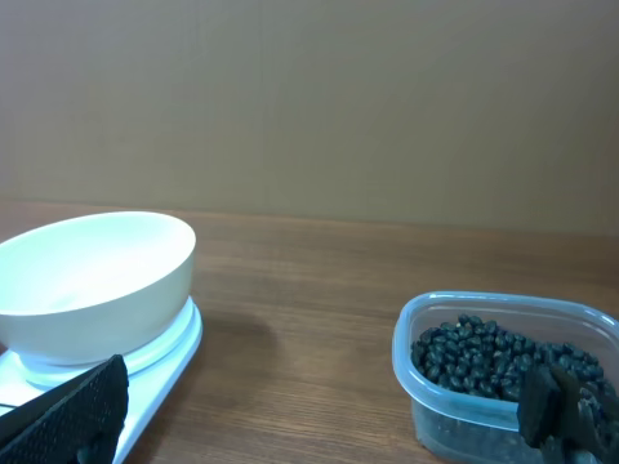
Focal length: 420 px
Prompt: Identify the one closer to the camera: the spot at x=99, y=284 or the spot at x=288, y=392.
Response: The spot at x=288, y=392, by the look of it.

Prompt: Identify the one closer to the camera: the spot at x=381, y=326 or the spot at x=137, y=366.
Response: The spot at x=137, y=366, by the look of it.

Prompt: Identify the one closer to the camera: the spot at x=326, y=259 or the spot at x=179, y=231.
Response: The spot at x=179, y=231, by the look of it.

